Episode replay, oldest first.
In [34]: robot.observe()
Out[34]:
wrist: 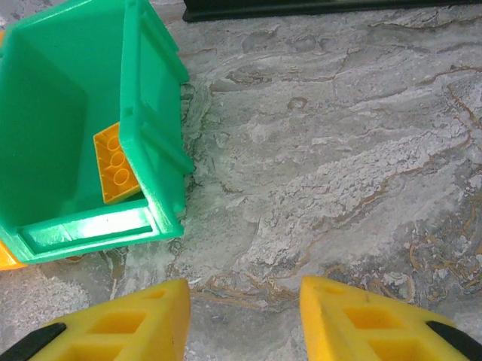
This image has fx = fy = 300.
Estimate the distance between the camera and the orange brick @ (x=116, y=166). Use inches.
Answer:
8.7 inches
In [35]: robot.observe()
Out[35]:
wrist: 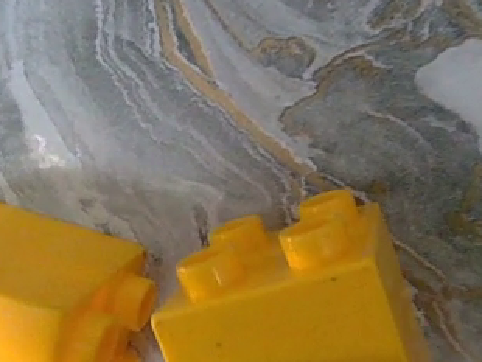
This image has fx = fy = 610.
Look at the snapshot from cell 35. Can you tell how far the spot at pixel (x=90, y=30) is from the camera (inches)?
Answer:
4.3 inches
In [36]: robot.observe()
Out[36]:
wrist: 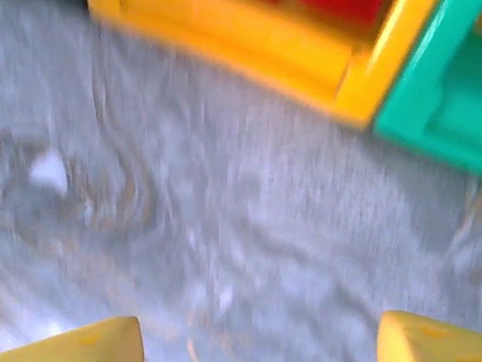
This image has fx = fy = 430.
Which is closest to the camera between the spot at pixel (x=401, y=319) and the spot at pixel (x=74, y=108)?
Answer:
The spot at pixel (x=401, y=319)
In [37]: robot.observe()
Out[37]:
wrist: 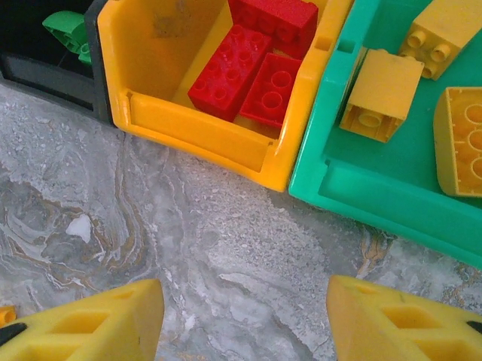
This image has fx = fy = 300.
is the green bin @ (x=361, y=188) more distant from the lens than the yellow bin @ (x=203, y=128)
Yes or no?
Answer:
No
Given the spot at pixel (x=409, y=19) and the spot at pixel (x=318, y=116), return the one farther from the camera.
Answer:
The spot at pixel (x=409, y=19)
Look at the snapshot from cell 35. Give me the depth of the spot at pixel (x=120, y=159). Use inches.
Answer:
4.5 inches
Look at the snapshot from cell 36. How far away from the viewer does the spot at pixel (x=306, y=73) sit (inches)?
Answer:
6.1 inches
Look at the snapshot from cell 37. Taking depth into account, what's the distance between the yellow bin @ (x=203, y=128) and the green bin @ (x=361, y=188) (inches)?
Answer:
3.5 inches
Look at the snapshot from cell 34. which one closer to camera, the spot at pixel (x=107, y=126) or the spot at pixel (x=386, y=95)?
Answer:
The spot at pixel (x=386, y=95)
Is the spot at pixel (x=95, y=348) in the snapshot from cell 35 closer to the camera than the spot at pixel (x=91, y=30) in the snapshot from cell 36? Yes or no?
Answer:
Yes
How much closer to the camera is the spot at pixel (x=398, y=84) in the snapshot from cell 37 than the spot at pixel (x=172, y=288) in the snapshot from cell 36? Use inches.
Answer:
1.6 inches
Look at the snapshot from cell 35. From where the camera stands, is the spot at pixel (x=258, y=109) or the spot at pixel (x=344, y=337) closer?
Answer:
The spot at pixel (x=344, y=337)
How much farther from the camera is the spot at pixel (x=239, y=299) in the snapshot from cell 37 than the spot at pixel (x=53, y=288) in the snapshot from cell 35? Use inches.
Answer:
3.4 inches
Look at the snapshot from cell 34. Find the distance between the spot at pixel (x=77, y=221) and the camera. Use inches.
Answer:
7.2 inches
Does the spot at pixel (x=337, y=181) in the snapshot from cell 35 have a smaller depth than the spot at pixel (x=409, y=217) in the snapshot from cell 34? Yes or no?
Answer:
Yes
